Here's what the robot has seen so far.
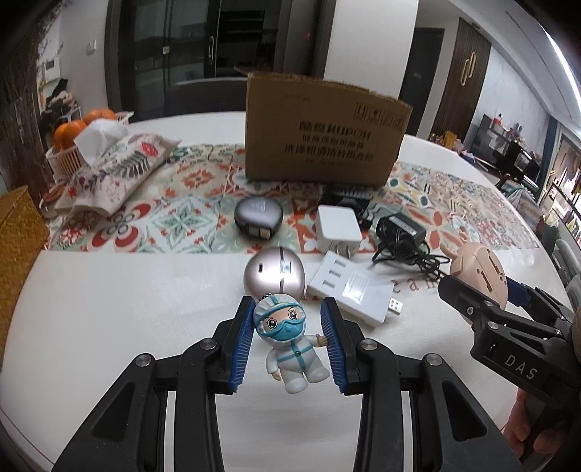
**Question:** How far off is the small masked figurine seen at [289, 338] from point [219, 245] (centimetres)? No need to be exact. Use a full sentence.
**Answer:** In the real scene, point [219, 245] and the small masked figurine seen at [289, 338] are separated by 15 centimeters, point to point.

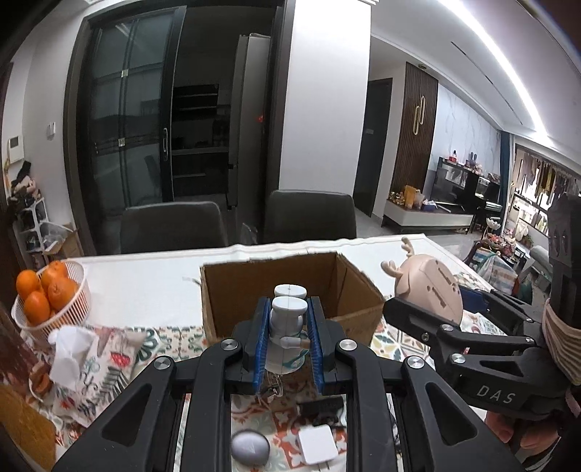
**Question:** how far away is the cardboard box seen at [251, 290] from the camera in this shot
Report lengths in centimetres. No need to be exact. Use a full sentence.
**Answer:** The camera sees the cardboard box seen at [251, 290] at a depth of 35 centimeters.

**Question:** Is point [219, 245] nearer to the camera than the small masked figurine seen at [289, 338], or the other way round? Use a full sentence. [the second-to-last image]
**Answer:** Of point [219, 245] and the small masked figurine seen at [289, 338], the one nearer the lens is the small masked figurine seen at [289, 338].

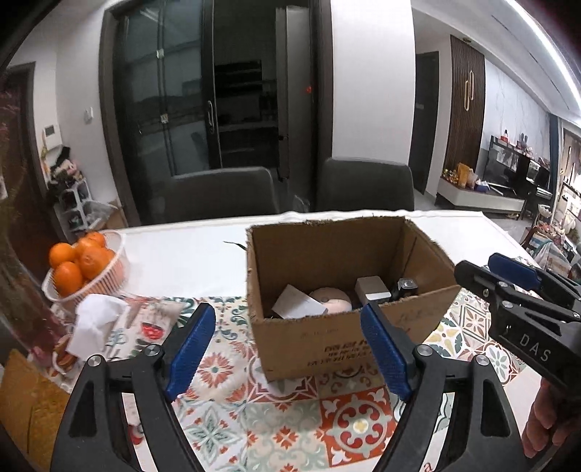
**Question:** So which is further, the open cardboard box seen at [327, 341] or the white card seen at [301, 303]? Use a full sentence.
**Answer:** Of the two, the open cardboard box seen at [327, 341] and the white card seen at [301, 303], the farther is the white card.

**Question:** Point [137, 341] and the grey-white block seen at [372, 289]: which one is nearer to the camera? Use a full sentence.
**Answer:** Of point [137, 341] and the grey-white block seen at [372, 289], the lower depth value goes to point [137, 341].

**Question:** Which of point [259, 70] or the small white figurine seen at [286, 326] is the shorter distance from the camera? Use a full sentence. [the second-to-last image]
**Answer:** For point [259, 70] versus the small white figurine seen at [286, 326], closer to the camera is the small white figurine seen at [286, 326].

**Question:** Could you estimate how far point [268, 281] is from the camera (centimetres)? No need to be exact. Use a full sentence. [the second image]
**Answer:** From the lens, point [268, 281] is about 36 centimeters away.

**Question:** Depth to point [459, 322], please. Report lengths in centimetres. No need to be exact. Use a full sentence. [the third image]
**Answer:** The distance from the camera to point [459, 322] is 30 centimeters.

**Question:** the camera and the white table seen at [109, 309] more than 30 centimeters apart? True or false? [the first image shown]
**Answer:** false

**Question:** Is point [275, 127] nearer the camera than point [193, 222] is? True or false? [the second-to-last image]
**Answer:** false

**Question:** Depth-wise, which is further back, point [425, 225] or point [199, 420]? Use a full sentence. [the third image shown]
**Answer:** Comparing point [199, 420] and point [425, 225], the more distant object is point [425, 225].

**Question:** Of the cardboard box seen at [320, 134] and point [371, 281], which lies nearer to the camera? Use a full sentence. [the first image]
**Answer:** Between point [371, 281] and the cardboard box seen at [320, 134], the nearer to the camera turns out to be point [371, 281].

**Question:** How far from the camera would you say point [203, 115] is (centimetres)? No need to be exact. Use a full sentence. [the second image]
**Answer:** The camera sees point [203, 115] at a depth of 266 centimeters.

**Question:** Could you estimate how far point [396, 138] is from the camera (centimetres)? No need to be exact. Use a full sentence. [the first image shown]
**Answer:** Point [396, 138] has a depth from the camera of 27 centimeters.

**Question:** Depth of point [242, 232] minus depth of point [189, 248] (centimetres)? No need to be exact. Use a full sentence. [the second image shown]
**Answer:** Taking point [189, 248] as the reference, point [242, 232] is farther away by 111 centimeters.

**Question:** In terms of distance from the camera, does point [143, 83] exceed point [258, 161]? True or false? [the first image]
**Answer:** true

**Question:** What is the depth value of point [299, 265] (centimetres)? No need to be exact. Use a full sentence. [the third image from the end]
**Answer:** Point [299, 265] appears at a camera distance of 19 centimeters.

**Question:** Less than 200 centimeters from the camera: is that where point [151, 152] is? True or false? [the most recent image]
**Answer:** true

